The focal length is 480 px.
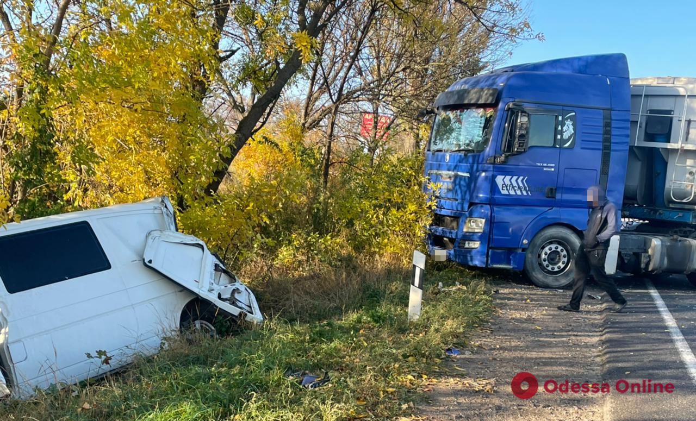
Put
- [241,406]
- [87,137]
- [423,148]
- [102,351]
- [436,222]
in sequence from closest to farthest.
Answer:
[241,406] < [102,351] < [87,137] < [436,222] < [423,148]

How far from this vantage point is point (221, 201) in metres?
6.43

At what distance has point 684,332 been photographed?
580 centimetres

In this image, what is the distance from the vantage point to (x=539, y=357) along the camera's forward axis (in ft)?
15.9

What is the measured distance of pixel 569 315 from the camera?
6.50 meters

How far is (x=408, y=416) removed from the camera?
11.5 ft

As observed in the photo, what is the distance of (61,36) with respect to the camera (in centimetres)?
527

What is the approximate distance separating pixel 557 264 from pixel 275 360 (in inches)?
218

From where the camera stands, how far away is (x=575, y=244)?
786cm

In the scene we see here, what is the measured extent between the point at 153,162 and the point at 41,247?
1.71 metres

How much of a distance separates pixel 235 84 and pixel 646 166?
7.59 meters

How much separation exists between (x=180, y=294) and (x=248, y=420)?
2.28 meters

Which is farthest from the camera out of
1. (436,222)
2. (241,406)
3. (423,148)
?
(423,148)

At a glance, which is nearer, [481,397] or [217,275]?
[481,397]

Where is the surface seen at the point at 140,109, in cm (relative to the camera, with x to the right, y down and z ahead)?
(-233, -114, 541)

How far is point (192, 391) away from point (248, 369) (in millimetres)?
482

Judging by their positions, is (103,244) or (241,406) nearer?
(241,406)

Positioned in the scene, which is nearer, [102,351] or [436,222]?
[102,351]

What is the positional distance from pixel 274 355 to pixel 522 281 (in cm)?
544

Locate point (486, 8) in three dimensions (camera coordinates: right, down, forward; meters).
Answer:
(2.76, -4.02, 9.59)

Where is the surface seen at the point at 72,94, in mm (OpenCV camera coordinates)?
(-2649, -1112, 4621)

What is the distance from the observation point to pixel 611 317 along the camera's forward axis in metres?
6.37

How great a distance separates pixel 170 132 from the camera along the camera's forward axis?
569 centimetres
